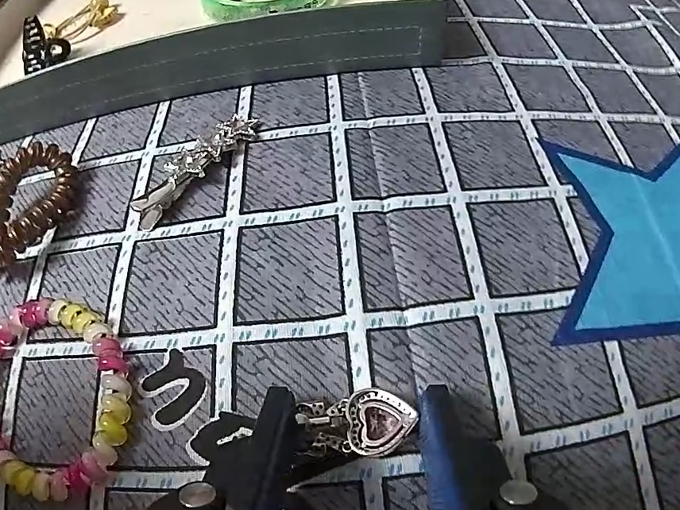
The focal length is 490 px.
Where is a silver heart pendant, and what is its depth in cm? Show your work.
Position in the image: (377, 420)
Endpoints: (351, 449), (395, 396)
Size in the image = sqrt((395 - 351)**2 + (449 - 396)**2) = 69 px
Actual size ~ 1.9 cm
Depth = focal length * actual size / size in the image = 490 * 1.9 / 69 = 13.5 cm
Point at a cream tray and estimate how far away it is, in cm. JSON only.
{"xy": [382, 15], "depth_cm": 18.3}
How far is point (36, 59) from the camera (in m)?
0.215
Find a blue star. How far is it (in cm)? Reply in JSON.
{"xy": [669, 266], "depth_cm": 15.0}
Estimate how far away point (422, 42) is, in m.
0.197
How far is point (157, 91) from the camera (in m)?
0.200
